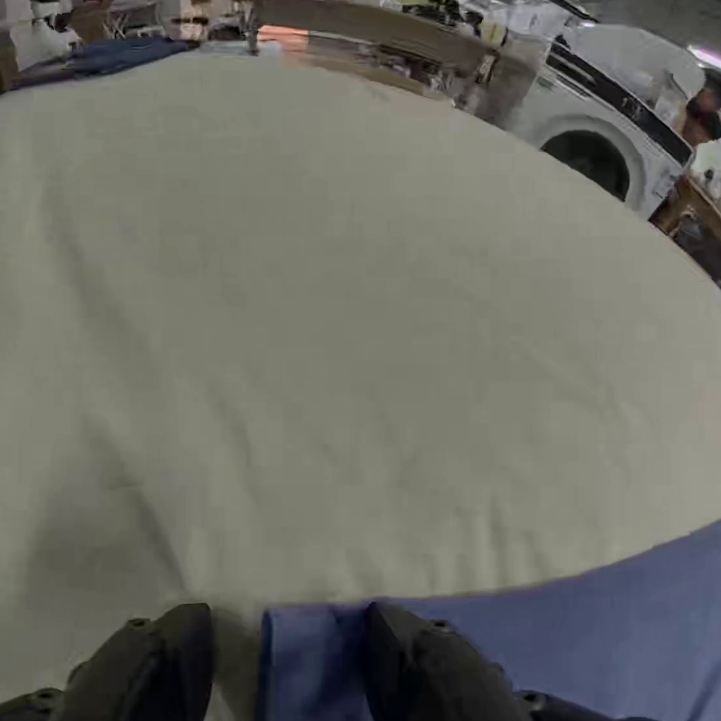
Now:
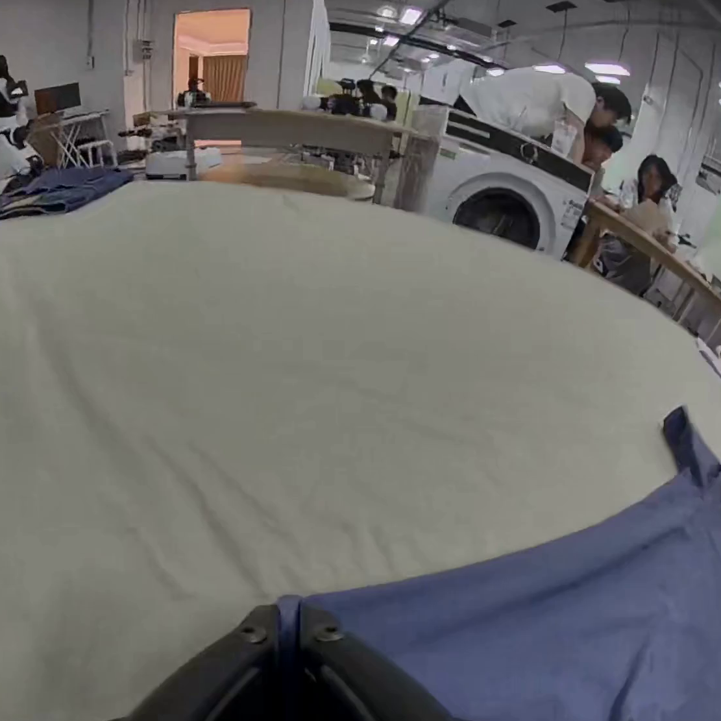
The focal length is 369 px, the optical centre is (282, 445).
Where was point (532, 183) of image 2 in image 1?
[629, 140]
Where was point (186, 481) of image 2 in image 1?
[204, 393]
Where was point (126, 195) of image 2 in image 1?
[175, 63]
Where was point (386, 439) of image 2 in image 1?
[490, 377]
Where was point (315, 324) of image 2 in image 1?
[402, 210]
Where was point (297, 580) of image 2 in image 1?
[353, 571]
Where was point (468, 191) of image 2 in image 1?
[561, 128]
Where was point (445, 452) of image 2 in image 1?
[556, 410]
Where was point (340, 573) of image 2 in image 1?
[414, 566]
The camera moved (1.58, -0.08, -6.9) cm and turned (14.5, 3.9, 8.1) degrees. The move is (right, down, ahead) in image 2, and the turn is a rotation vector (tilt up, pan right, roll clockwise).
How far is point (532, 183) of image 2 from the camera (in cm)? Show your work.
Match in image 1: (629, 140)
Lens distortion: too large to triangulate
Depth by eye: about 82.5 cm
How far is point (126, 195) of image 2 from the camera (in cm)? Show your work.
Match in image 1: (175, 63)
Lens distortion: too large to triangulate
Depth by eye: about 56.4 cm
